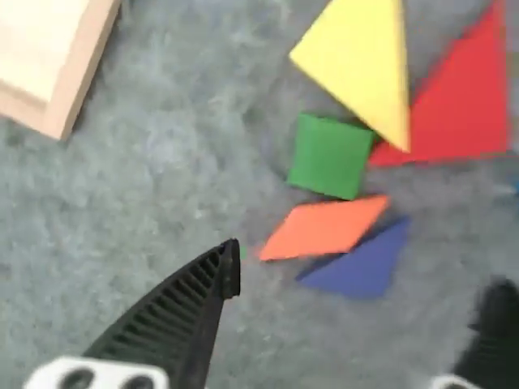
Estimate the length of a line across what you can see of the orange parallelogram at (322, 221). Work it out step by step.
Physical span ≈ 2.8 cm
Edges: (320, 202), (327, 254)
Apparent span = sqrt((327 - 320)^2 + (254 - 202)^2) = 52 px
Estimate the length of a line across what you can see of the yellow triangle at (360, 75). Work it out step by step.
Physical span ≈ 4.5 cm
Edges: (312, 78), (407, 74)
Apparent span = sqrt((407 - 312)^2 + (78 - 74)^2) = 95 px
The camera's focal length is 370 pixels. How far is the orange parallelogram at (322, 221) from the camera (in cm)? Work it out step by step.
Depth = focal length * physical span / apparent span = 370 * 2.8 / 52 = 19.9 cm
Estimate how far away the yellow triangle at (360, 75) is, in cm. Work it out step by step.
Depth = focal length * physical span / apparent span = 370 * 4.5 / 95 = 17.5 cm
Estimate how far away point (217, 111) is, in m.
0.183
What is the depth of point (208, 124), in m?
0.184
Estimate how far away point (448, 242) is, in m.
0.203
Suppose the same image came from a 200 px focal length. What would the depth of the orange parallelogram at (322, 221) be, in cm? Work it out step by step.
Depth = focal length * physical span / apparent span = 200 * 2.8 / 52 = 10.8 cm
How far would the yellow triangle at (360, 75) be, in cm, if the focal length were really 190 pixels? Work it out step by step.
Depth = focal length * physical span / apparent span = 190 * 4.5 / 95 = 9.0 cm
